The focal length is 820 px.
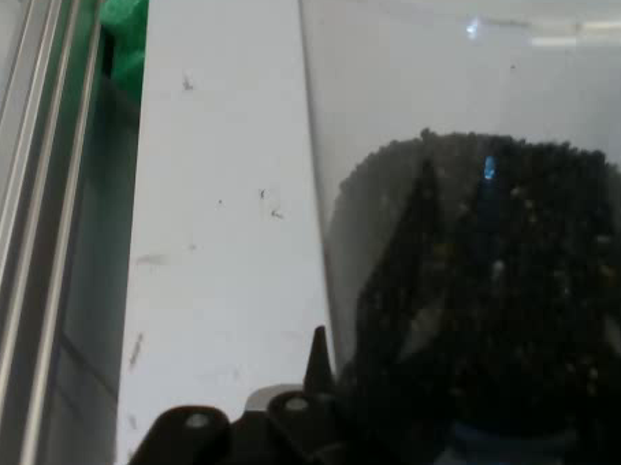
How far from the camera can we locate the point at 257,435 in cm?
13.7

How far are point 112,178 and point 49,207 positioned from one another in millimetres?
220

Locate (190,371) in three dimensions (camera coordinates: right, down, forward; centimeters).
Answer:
(-5.6, 6.5, 39.0)

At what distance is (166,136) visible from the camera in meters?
0.511

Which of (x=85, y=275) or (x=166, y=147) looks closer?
(x=166, y=147)

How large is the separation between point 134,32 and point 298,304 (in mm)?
499

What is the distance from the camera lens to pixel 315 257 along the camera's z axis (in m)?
0.381

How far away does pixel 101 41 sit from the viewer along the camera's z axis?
0.803 meters

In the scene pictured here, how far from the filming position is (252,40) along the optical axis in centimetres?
51.0

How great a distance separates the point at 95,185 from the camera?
32.36 inches

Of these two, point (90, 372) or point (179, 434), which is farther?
point (90, 372)

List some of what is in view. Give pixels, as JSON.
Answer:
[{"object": "jar", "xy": [501, 235]}]

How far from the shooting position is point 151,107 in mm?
540

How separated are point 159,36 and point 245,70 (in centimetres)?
11.9

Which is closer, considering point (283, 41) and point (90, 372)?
point (283, 41)

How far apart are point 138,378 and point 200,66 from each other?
218 mm

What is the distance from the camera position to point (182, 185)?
473 millimetres

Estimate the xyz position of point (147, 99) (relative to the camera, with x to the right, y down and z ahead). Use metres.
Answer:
(-0.109, -0.089, 0.548)
